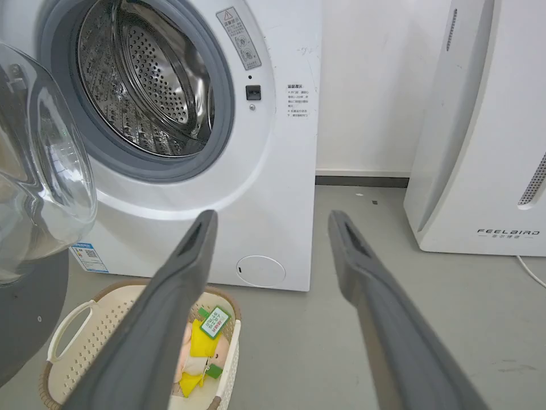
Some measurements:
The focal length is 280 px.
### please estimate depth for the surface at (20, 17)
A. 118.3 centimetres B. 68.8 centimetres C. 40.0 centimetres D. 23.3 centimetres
C. 40.0 centimetres

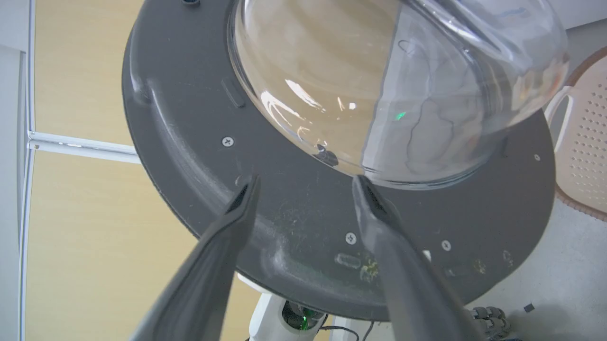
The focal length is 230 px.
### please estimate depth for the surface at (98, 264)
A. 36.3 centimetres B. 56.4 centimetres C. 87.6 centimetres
C. 87.6 centimetres

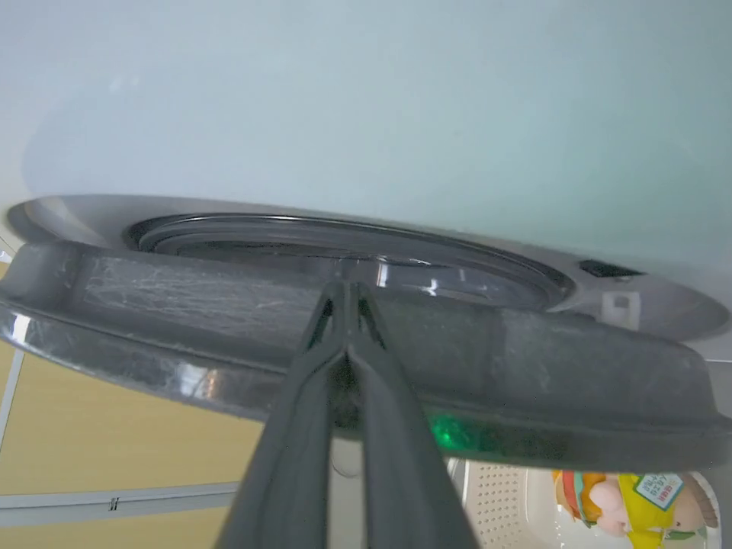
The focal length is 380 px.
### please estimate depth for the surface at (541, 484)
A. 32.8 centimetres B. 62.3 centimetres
B. 62.3 centimetres

